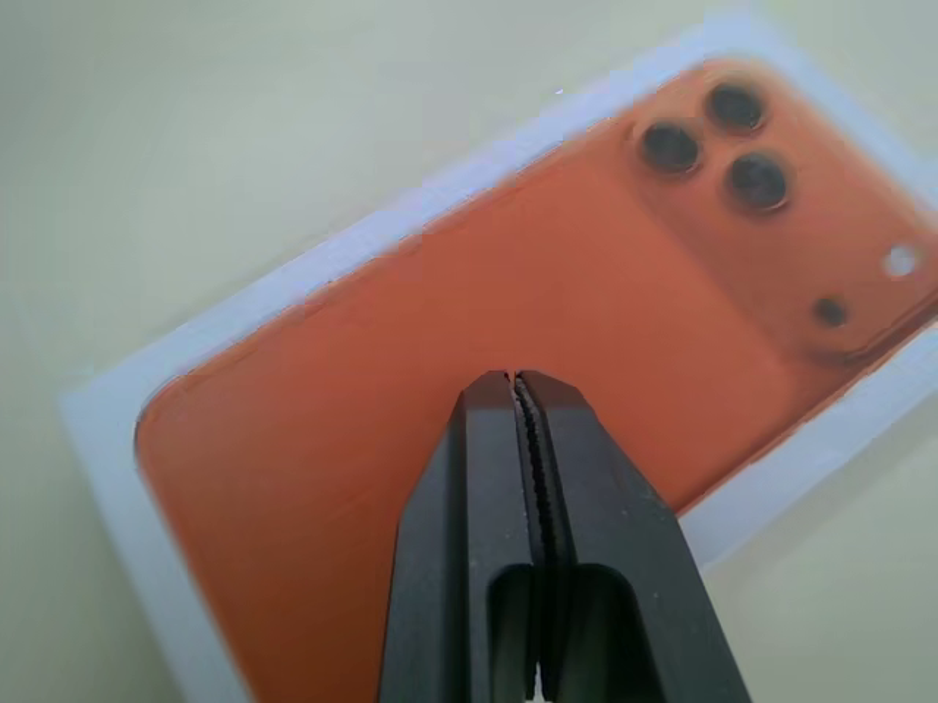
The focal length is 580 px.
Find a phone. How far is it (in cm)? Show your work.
Position in the image: (705, 264)
Edge pixels: (199, 585), (876, 170)
Apparent span = sqrt((876 - 199)^2 + (585 - 170)^2) = 794 px
Real span ≈ 15.4 cm
Distance from the camera = focal length * real span / apparent span = 580 * 15.4 / 794 = 11.2 cm
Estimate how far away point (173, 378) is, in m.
0.104
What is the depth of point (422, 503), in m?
0.066
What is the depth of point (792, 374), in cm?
11.0
